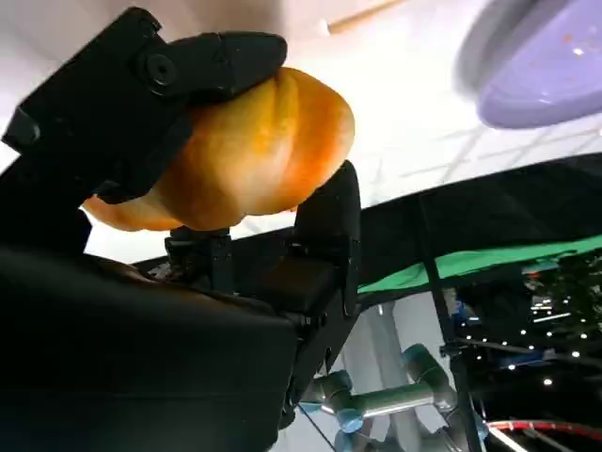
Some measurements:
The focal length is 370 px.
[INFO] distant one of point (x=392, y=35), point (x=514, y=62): Point (x=514, y=62).
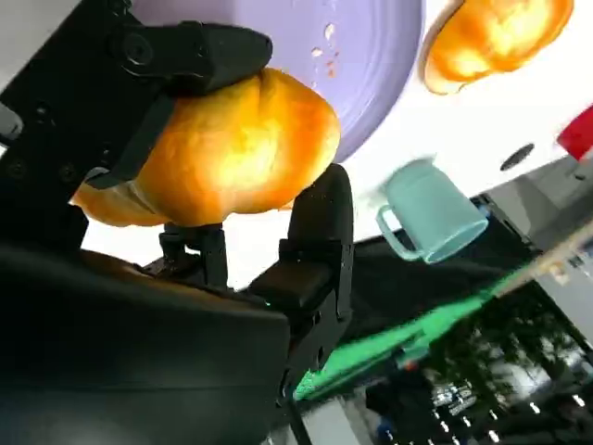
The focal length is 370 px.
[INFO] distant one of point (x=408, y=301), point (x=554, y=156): Point (x=408, y=301).
